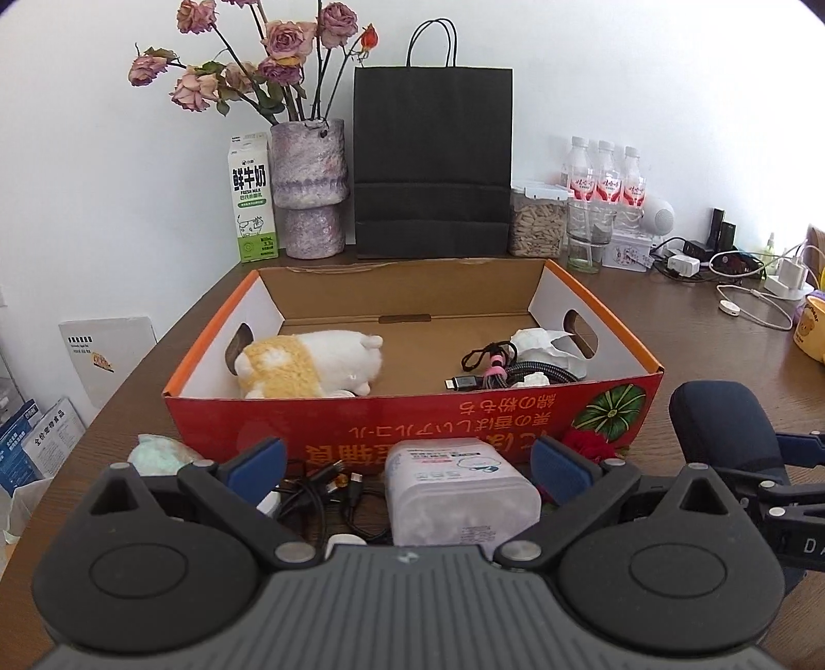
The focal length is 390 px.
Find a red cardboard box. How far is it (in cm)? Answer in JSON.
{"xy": [431, 310], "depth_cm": 44.7}
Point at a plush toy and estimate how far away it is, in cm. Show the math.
Location: (325, 364)
Edges: (230, 366), (381, 362)
Span in pixels = sqrt((381 - 230)^2 + (366 - 362)^2) = 151 px
Actual span ≈ 12.4 cm
Distance from the camera = focal length * actual span / span in pixels = 390 * 12.4 / 151 = 32.0 cm
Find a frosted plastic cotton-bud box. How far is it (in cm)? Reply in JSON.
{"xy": [451, 491], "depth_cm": 15.0}
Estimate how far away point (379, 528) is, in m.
0.216
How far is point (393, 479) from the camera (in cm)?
17.6
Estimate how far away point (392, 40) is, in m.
0.547
